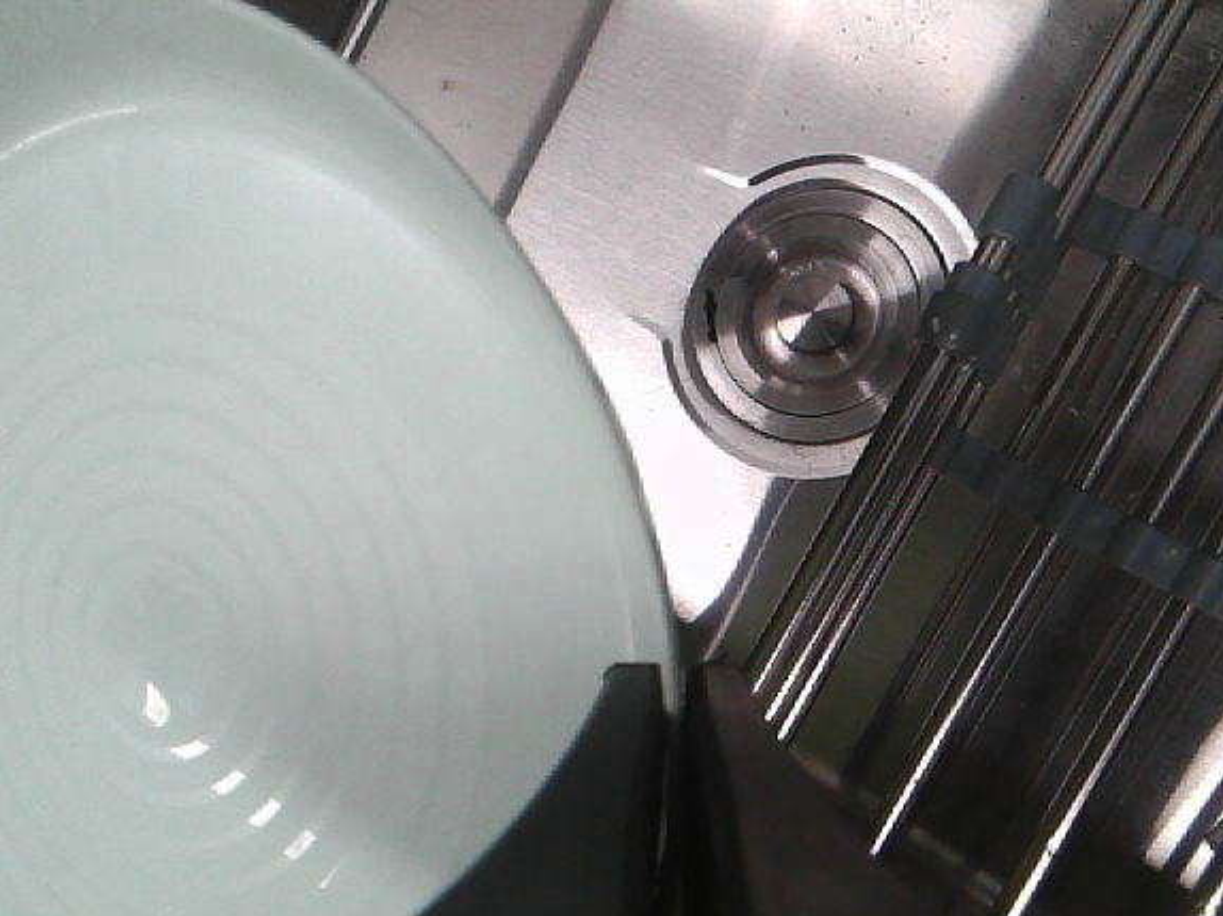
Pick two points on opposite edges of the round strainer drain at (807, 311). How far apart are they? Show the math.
True size: about 12.1 cm
Endpoints: (734, 452), (871, 189)
Size in pixels = sqrt((871 - 734)^2 + (452 - 189)^2) = 297 px
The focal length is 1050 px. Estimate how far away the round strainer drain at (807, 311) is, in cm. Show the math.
Depth = focal length * true size / size in pixels = 1050 * 12.1 / 297 = 42.8 cm
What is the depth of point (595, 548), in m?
0.126
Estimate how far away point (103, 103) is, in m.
0.142
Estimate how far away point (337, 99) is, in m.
0.122
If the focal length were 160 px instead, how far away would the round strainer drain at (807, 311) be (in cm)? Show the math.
Depth = focal length * true size / size in pixels = 160 * 12.1 / 297 = 6.5 cm
